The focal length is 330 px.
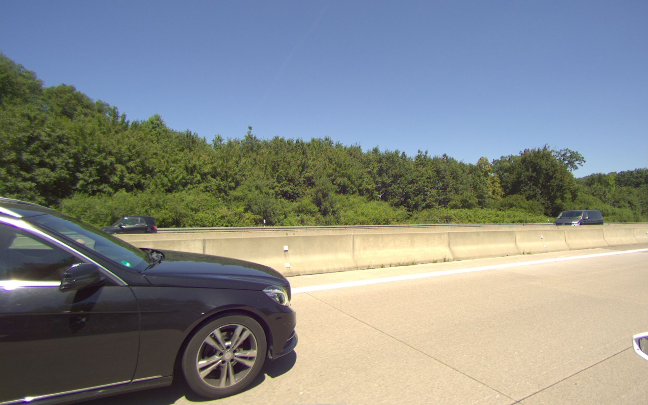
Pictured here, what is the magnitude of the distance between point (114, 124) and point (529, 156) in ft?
254

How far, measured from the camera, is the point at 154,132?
121 ft

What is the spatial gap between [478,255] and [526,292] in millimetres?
4658

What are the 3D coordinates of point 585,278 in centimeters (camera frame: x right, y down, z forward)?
(566, 155, 725)

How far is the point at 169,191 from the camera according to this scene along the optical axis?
31.1 metres

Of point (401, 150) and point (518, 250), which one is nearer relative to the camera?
point (518, 250)

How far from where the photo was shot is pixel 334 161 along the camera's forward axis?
46209 millimetres

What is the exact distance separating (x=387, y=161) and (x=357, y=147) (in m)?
7.59

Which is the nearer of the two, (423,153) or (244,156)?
(244,156)

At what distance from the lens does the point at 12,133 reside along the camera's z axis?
23.7m

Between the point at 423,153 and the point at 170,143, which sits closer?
the point at 170,143

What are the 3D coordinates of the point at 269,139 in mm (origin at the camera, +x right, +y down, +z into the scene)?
(-10729, -11850, 62208)

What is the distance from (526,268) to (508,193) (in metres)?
70.3

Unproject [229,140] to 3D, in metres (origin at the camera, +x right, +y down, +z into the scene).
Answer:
(-15.00, -9.64, 51.55)

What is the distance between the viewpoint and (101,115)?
1577 inches

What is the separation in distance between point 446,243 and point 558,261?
125 inches

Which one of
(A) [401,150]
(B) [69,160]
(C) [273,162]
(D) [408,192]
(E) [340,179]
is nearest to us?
(B) [69,160]

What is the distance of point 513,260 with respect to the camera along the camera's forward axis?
31.5 feet

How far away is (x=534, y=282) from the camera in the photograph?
667cm

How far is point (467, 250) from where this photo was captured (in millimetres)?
10303

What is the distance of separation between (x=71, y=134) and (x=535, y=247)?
113ft

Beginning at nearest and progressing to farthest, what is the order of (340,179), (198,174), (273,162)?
(198,174)
(273,162)
(340,179)

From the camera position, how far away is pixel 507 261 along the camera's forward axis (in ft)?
31.0
